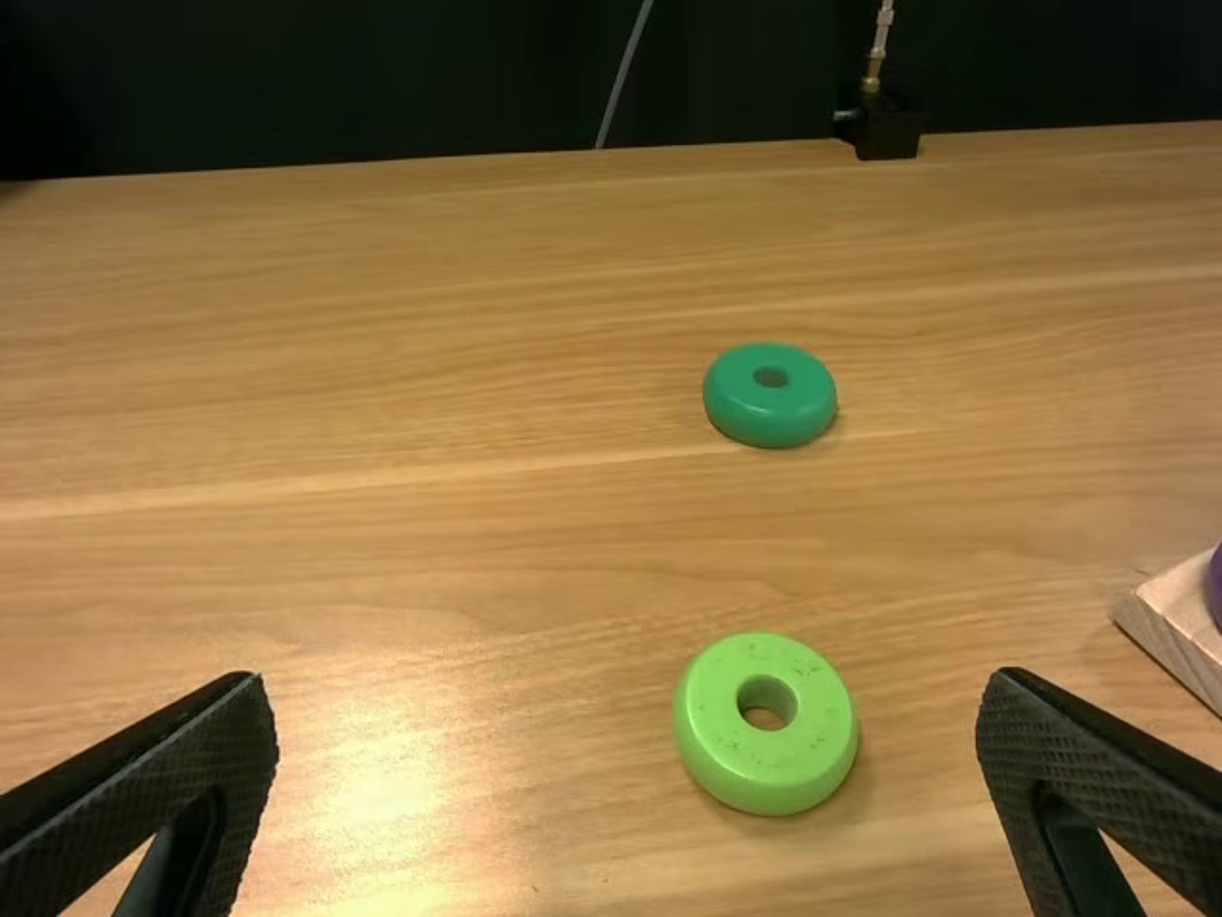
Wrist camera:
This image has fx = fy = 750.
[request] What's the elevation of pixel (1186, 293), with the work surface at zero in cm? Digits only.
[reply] 0.0
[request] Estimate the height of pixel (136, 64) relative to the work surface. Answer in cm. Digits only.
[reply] 7.0
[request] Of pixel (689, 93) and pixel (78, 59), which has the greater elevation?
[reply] pixel (78, 59)
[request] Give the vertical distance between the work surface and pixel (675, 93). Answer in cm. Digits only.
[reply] 3.3
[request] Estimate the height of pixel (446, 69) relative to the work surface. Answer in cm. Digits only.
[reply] 5.8
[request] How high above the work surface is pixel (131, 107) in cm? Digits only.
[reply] 4.3
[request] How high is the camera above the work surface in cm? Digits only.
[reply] 21.3
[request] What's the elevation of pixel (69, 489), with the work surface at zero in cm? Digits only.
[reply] 0.0
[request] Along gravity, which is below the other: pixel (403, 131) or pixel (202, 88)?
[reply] pixel (403, 131)
